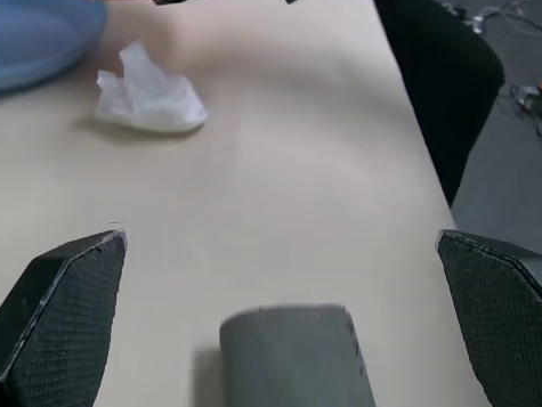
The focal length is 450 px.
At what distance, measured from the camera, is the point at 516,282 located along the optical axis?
0.076m

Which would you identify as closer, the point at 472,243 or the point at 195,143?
the point at 472,243

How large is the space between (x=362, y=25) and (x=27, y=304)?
471 millimetres

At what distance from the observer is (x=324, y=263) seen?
250mm

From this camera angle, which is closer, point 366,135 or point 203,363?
point 203,363

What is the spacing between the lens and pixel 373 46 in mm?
440

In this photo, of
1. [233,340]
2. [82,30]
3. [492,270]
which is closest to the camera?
[492,270]

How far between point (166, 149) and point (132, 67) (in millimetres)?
59

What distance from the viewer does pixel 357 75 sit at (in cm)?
39.7

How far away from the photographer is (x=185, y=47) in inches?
15.69

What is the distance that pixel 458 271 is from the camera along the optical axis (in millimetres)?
96

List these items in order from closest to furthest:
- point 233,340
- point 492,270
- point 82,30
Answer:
1. point 492,270
2. point 233,340
3. point 82,30

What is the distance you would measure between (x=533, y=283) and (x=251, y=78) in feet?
1.076

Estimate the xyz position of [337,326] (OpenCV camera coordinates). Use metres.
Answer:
(0.028, 0.052, 0.193)

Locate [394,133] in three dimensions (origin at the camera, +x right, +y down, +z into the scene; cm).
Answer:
(9.1, -5.2, 34.3)

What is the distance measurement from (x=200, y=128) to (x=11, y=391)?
280mm

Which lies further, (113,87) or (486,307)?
(113,87)

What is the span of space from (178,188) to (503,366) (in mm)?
225

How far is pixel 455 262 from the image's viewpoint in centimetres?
9.6

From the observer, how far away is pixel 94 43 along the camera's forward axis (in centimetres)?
36.1

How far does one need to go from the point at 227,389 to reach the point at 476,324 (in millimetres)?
117

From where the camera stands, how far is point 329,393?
172mm

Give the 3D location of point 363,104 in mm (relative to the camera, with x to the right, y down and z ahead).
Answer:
(73, -79, 367)
